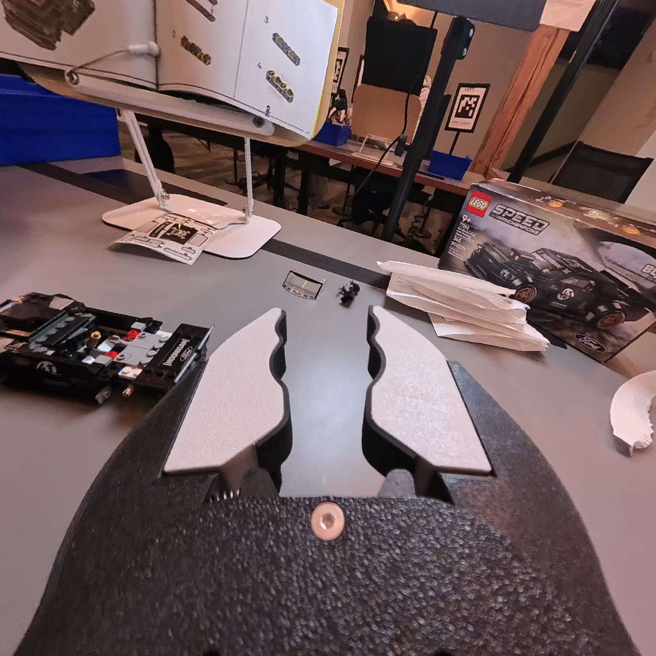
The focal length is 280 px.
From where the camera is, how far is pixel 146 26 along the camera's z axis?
0.276 metres

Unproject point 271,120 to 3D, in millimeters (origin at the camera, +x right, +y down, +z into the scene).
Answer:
(-62, -227, 301)

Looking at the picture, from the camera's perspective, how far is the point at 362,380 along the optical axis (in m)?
0.257

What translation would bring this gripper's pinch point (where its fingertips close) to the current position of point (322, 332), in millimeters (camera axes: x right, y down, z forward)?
(-6, 13, 153)

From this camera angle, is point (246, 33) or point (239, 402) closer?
point (239, 402)

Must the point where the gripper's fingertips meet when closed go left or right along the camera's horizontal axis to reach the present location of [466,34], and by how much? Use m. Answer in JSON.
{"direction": "right", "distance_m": 0.193}

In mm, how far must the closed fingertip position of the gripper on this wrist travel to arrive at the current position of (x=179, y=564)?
113

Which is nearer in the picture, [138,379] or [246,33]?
[138,379]

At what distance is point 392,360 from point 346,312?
0.803 feet

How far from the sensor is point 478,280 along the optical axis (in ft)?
1.025

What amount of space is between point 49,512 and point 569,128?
661.2cm

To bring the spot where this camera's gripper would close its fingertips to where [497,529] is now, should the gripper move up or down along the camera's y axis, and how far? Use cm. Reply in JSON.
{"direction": "down", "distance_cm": 4.6}

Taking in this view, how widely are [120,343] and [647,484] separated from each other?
0.441 m

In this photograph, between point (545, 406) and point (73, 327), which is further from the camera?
point (545, 406)

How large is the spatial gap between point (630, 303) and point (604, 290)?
1.05 inches

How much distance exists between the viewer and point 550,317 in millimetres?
382

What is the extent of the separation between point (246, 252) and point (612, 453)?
459mm

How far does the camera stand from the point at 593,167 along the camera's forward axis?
1.839m

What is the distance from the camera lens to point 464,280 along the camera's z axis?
0.319m

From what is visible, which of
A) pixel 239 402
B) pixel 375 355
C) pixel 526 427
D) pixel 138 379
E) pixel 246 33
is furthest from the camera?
pixel 246 33

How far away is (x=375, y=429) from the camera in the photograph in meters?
0.070

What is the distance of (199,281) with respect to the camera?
32.6 centimetres

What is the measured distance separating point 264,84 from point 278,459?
1.206 ft

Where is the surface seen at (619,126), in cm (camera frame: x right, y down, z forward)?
(376.9, -260.3, 355.7)

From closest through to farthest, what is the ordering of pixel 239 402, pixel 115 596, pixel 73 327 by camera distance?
pixel 115 596, pixel 239 402, pixel 73 327

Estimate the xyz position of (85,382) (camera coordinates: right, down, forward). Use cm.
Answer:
(-16.4, 3.7, 18.6)

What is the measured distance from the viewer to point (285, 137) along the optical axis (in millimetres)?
338
